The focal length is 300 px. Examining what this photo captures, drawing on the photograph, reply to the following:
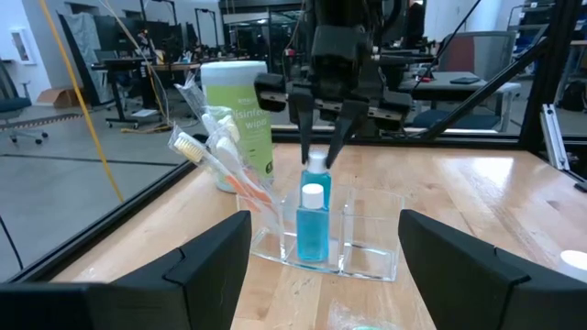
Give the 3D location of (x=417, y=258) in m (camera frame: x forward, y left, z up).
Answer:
(0.092, -0.038, -0.028)

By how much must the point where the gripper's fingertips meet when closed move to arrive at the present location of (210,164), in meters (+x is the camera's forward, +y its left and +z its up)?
(0.184, 0.095, 0.022)

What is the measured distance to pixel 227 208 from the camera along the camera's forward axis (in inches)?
18.44

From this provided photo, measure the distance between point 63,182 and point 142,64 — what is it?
7.768ft

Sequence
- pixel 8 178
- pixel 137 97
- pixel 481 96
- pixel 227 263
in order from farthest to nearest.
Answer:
pixel 137 97
pixel 8 178
pixel 481 96
pixel 227 263

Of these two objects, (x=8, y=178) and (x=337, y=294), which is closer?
(x=337, y=294)

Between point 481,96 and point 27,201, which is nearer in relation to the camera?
point 481,96

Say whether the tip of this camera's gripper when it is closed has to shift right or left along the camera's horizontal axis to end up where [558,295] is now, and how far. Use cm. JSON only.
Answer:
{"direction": "right", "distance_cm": 3.3}

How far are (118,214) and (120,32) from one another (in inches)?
188.36

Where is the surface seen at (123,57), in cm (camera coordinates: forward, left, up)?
(422.1, 247.9, 158.9)

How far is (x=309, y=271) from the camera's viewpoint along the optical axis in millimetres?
334

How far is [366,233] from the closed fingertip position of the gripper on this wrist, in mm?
306

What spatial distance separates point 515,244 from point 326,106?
0.953ft

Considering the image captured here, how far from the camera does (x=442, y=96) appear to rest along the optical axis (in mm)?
1162

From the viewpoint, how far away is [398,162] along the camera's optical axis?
24.29 inches

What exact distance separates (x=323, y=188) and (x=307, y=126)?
0.072 metres

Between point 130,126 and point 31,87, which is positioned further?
point 31,87

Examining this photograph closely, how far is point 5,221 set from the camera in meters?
2.066

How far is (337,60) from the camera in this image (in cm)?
30.8

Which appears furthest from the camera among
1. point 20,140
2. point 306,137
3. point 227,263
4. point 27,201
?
point 20,140

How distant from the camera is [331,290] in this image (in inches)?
12.13

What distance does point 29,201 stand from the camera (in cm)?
233.3

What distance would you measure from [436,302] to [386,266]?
27.3 cm

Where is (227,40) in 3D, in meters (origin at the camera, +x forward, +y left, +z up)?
(4.991, 1.151, 2.148)

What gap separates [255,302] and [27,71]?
6.806m

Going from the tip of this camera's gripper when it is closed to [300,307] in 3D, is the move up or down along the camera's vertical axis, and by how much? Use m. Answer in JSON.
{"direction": "down", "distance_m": 0.118}

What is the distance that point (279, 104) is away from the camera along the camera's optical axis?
1.268 ft
